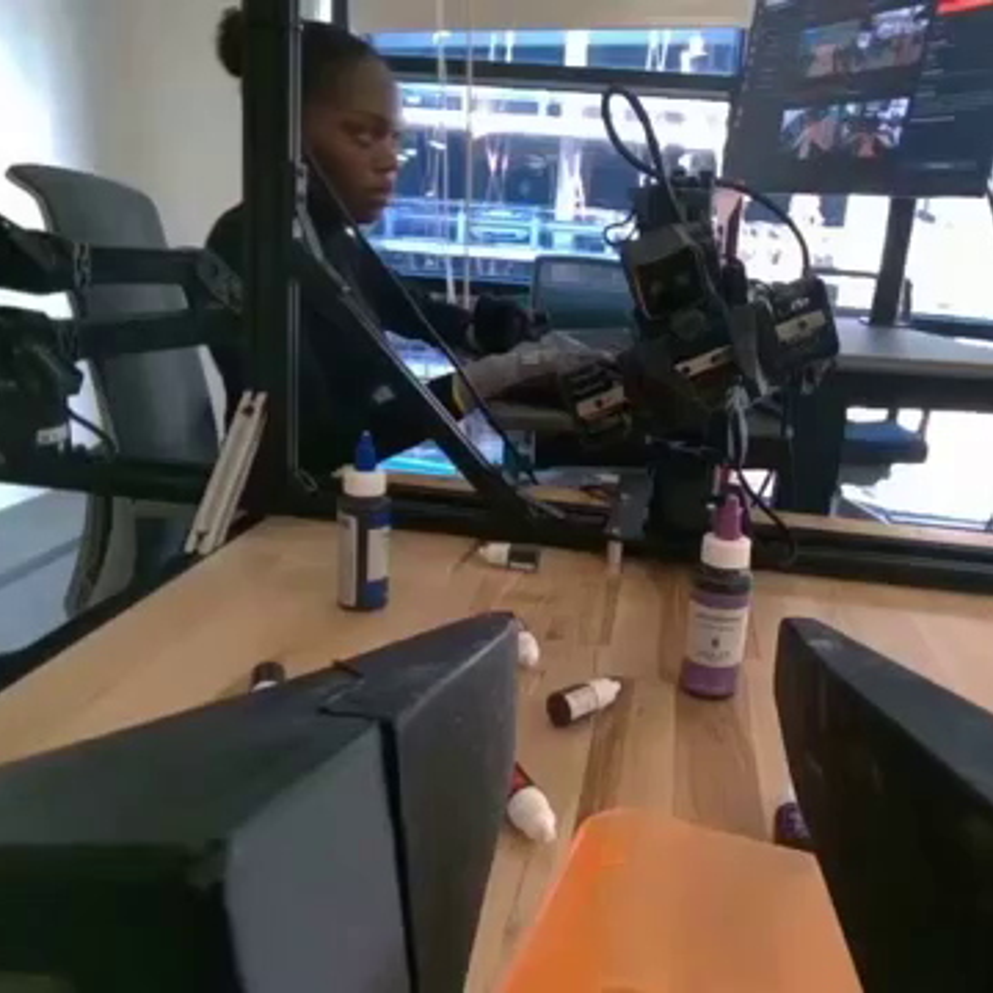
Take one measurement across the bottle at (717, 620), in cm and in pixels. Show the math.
True span ≈ 12.1 cm
Opposite edges: (709, 697), (732, 494)
Apparent span = √((732 - 709)² + (697 - 494)²) = 204 px
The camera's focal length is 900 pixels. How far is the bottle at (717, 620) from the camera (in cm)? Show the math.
Depth = focal length · true span / apparent span = 900 · 12.1 / 204 = 53.4 cm
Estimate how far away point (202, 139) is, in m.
3.13
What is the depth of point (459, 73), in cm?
323.2
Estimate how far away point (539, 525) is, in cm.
77.2
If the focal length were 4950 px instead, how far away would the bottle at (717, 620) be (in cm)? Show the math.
Depth = focal length · true span / apparent span = 4950 · 12.1 / 204 = 293.6 cm
